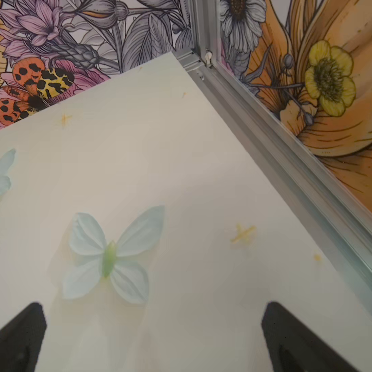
the painted butterfly at column 108, row 257 forward separation from fingertips along the gripper's pointing direction:
10.2 centimeters.
the aluminium frame rail at column 326, row 196 forward separation from fingertips along the gripper's pointing direction:
13.0 centimeters.
the aluminium frame rail at column 326, row 196 left or right of hand:
Right.
lateral correction for the painted butterfly at column 108, row 257:
Left.
